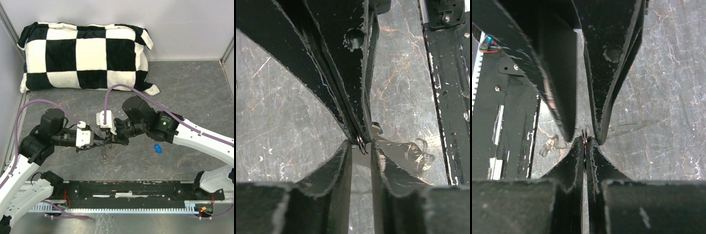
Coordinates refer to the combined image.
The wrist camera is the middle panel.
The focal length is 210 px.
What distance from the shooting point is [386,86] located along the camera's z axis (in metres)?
0.414

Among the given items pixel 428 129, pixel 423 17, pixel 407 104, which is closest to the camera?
pixel 428 129

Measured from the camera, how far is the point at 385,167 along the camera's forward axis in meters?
0.093

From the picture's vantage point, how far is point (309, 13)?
0.241 feet

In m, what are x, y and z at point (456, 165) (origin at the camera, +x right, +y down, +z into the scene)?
(0.166, 0.078, 0.328)

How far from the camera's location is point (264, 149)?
44.1 cm

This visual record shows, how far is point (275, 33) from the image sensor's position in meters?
0.076

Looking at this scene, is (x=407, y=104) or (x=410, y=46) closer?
(x=407, y=104)

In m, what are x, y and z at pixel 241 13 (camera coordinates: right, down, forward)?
(-0.035, -0.033, 0.068)

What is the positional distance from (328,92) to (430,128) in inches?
11.72

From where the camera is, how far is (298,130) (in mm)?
434

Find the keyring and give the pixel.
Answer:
(361, 144)

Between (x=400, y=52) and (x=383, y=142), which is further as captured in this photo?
(x=400, y=52)

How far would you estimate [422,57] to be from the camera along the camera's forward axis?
41.5 centimetres

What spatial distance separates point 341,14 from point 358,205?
0.334 metres

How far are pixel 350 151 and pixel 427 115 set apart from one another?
278 millimetres

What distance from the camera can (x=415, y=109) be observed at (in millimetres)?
380

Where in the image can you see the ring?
(417, 152)

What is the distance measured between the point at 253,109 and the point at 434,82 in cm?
39.3
